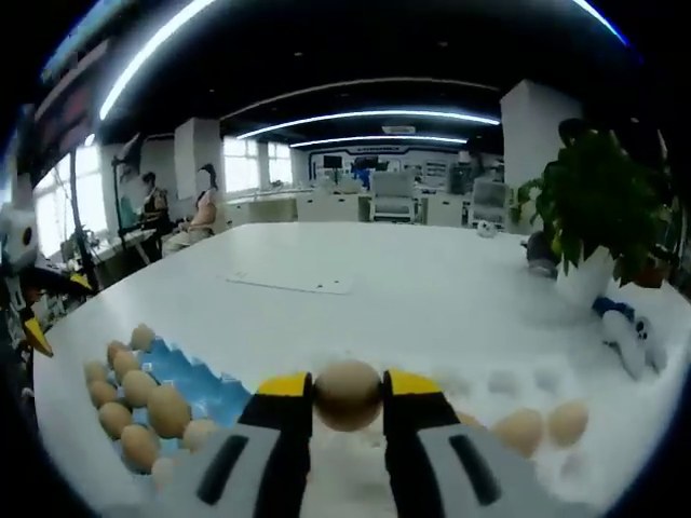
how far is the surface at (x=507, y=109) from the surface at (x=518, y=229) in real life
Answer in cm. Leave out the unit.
202.5
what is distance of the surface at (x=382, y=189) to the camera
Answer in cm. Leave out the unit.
232.6
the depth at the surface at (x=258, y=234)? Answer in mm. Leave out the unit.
838
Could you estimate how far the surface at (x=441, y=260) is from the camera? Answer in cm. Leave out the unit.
50.4
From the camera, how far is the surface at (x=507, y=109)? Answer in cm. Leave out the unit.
215.2
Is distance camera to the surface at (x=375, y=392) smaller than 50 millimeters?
no
